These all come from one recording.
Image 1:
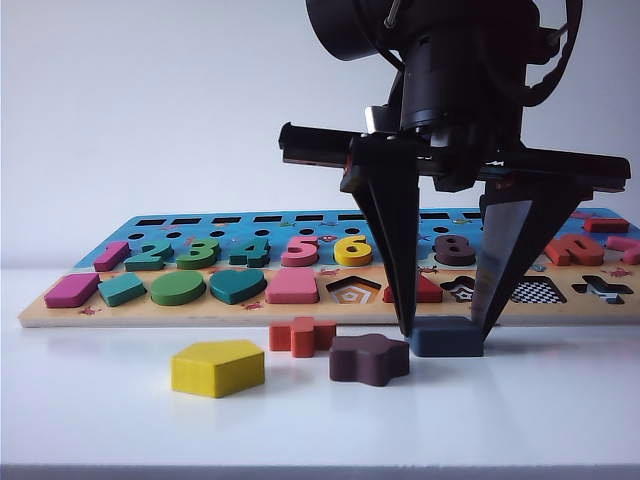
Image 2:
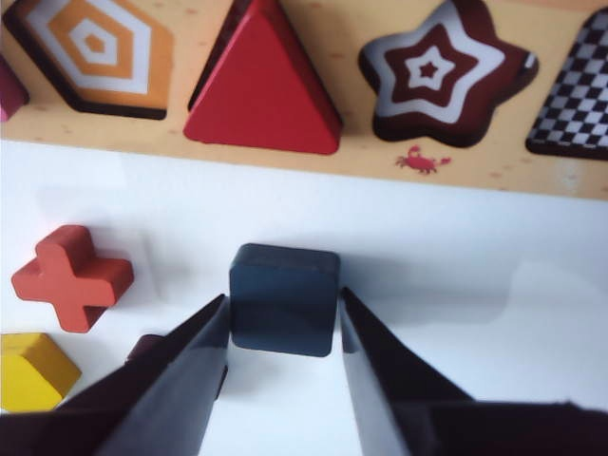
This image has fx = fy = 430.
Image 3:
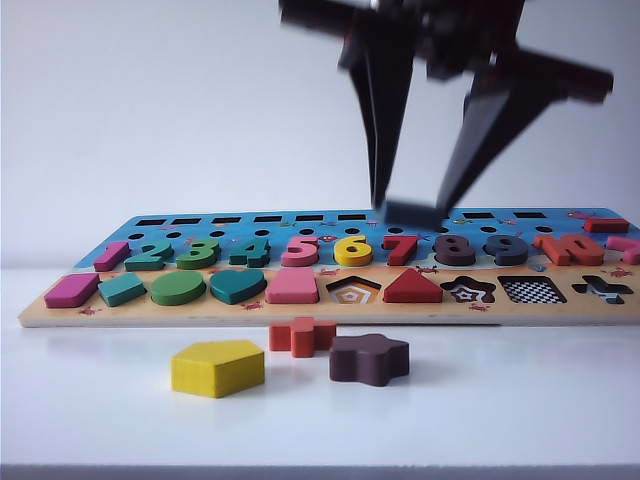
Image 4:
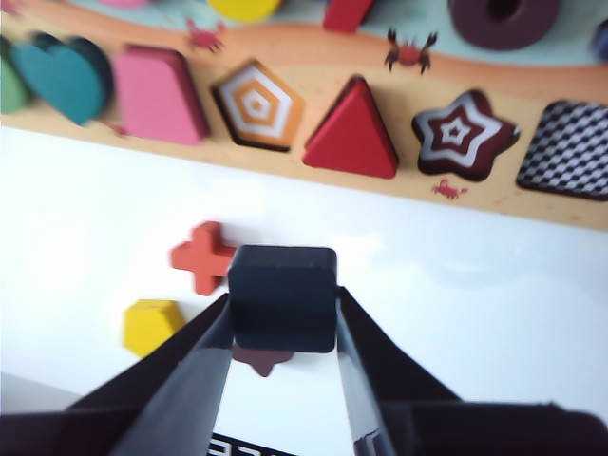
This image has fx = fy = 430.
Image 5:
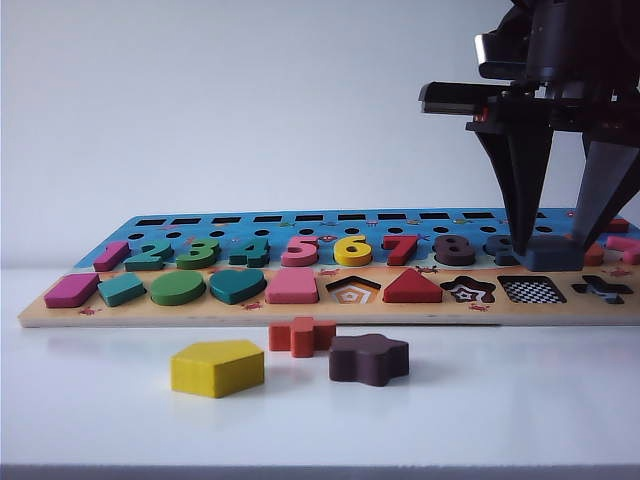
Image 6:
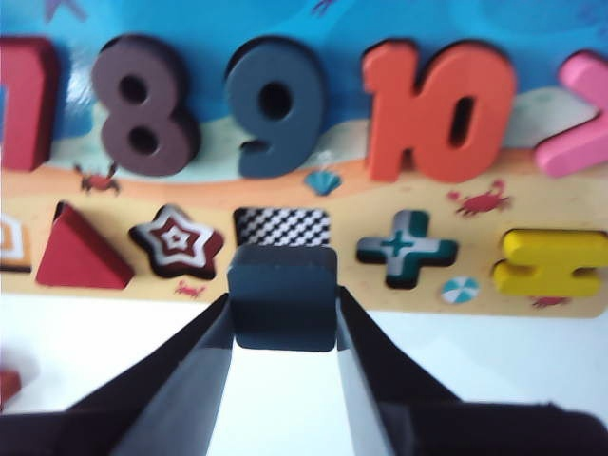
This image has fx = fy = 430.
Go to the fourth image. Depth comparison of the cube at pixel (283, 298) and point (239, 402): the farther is point (239, 402).
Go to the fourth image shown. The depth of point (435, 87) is 14.5 centimetres.
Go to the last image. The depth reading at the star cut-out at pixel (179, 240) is 16.8 centimetres.
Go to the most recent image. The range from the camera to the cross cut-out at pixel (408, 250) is 16.4 centimetres.
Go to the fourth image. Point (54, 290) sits 24.6 centimetres from the camera.
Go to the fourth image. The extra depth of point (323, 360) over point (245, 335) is 9.6 centimetres.
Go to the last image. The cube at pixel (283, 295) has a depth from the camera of 11.6 centimetres.
